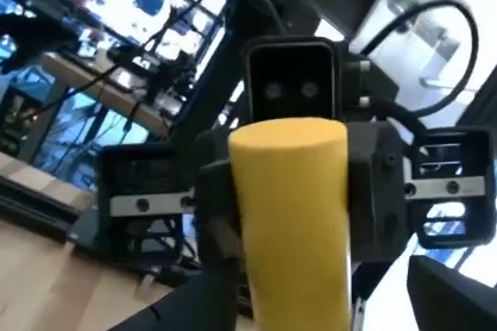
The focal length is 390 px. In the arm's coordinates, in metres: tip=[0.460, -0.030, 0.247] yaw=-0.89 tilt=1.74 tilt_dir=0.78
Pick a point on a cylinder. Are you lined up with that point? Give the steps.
Cylinder: at (289, 231)
Spot straight below the gripper: (323, 274)
Gap right in the picture ≈ -0.016 m
Gap up in the picture ≈ -0.013 m, ignoring height (the point only appears above the landing spot because of the viewpoint)
Picture right, in the arm's axes = (cos(yaw), sin(yaw)) = (cos(-0.89), sin(-0.89)) = (0.629, -0.777)
Picture up, in the arm's axes = (-sin(yaw), cos(yaw)) = (0.777, 0.629)
Move = gap right * picture right + gap up * picture up = -0.016 * (0.629, -0.777) + (-0.013) * (0.777, 0.629) = (-0.020, 0.004) m
New position = tip + move = (0.460, -0.030) + (-0.020, 0.004) = (0.440, -0.026) m
Length of the move = sqrt((-0.020)^2 + 0.004^2) = 0.02040 m
Lined up (within 0.02 m)? 0.02040 >= 0.02, so no
